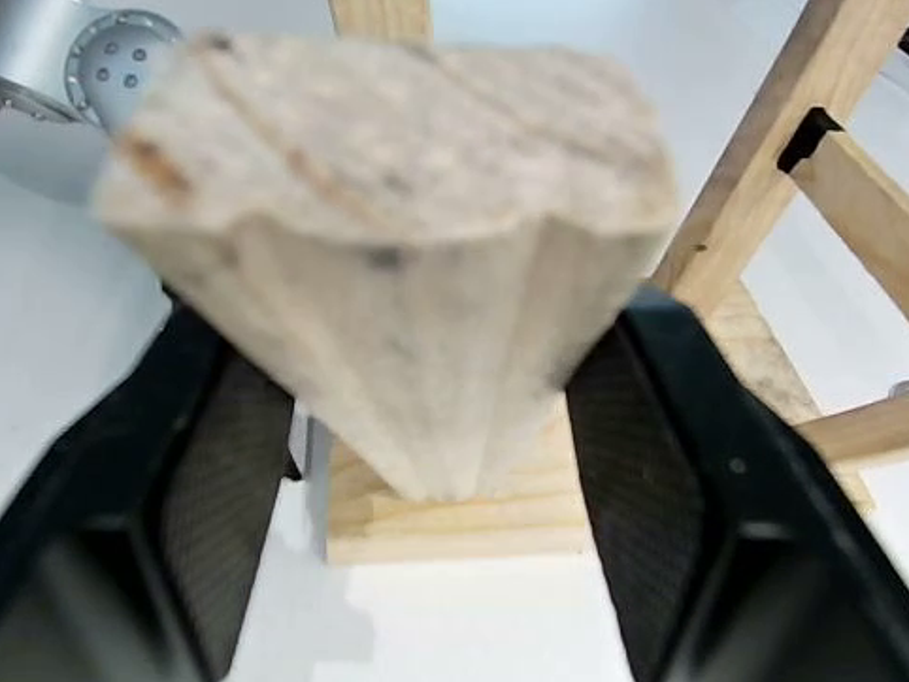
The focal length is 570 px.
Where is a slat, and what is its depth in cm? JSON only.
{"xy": [698, 264], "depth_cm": 24.7}
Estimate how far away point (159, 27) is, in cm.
25.0
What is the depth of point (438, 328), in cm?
6.4
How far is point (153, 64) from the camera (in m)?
0.243
